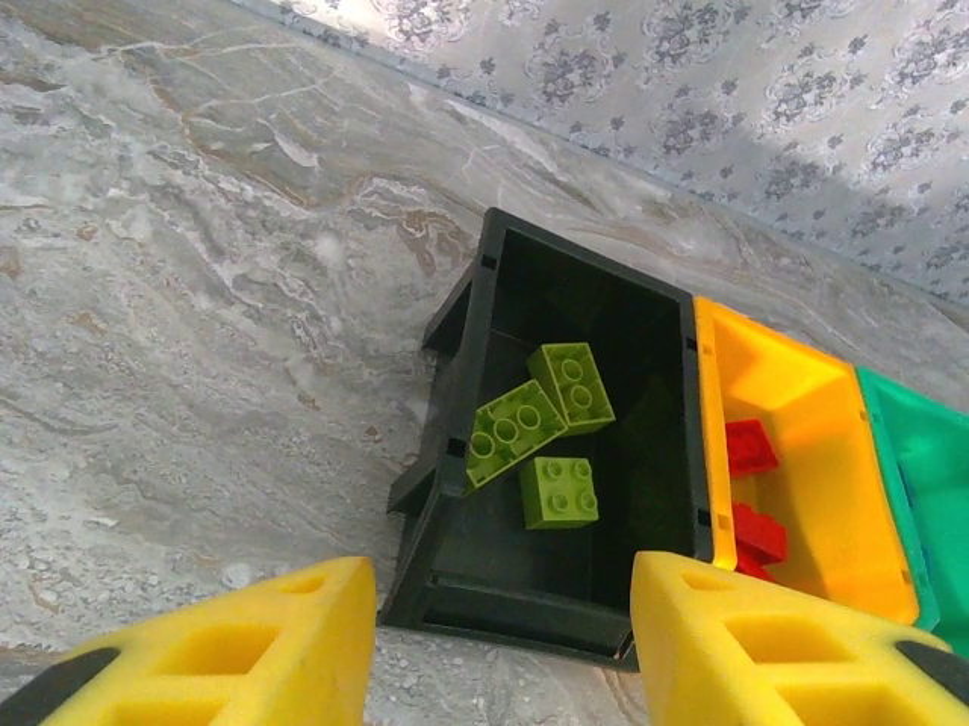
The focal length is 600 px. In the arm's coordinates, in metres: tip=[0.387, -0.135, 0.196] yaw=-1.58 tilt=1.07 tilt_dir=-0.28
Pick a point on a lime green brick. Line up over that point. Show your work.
Lime green brick: at (556, 484)
Spot straight below the gripper: (297, 672)
Offset right in the image ≈ 0.105 m
Offset up in the image ≈ 0.086 m
Image right, in the arm's axes = (cos(yaw), sin(yaw)) = (cos(-1.58), sin(-1.58)) = (-0.009, -1.000)
Image up, in the arm's axes = (-sin(yaw), cos(yaw)) = (1.000, -0.009)
Move = offset right × image right + offset up × image up = 0.105 × (-0.009, -1.000) + 0.086 × (1.000, -0.009) = (0.085, -0.106) m
New position = tip + move = (0.387, -0.135) + (0.085, -0.106) = (0.472, -0.241) m
Distance to move = √(0.085² + (-0.106)²) = 0.136 m
Lined up to begin with (within 0.02 m)? 0.136 ≥ 0.02, so no
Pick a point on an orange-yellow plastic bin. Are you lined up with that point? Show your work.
Orange-yellow plastic bin: at (759, 374)
Spot straight below the gripper: (297, 672)
Offset right in the image ≈ 0.228 m
Offset up in the image ≈ 0.162 m
Image right, in the arm's axes = (cos(yaw), sin(yaw)) = (cos(-1.58), sin(-1.58)) = (-0.009, -1.000)
Image up, in the arm's axes = (-sin(yaw), cos(yaw)) = (1.000, -0.009)
Move = offset right × image right + offset up × image up = 0.228 × (-0.009, -1.000) + 0.162 × (1.000, -0.009) = (0.160, -0.229) m
New position = tip + move = (0.387, -0.135) + (0.160, -0.229) = (0.547, -0.364) m
Distance to move = √(0.160² + (-0.229)²) = 0.279 m
Lined up (within 0.02 m)? 0.279 ≥ 0.02, so no
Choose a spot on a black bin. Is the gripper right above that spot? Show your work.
Black bin: at (624, 316)
Spot straight below the gripper: (297, 672)
Offset right in the image ≈ 0.131 m
Offset up in the image ≈ 0.173 m
Image right, in the arm's axes = (cos(yaw), sin(yaw)) = (cos(-1.58), sin(-1.58)) = (-0.009, -1.000)
Image up, in the arm's axes = (-sin(yaw), cos(yaw)) = (1.000, -0.009)
Move = offset right × image right + offset up × image up = 0.131 × (-0.009, -1.000) + 0.173 × (1.000, -0.009) = (0.172, -0.133) m
New position = tip + move = (0.387, -0.135) + (0.172, -0.133) = (0.559, -0.268) m
Distance to move = √(0.172² + (-0.133)²) = 0.217 m
Lined up (within 0.02 m)? 0.217 ≥ 0.02, so no
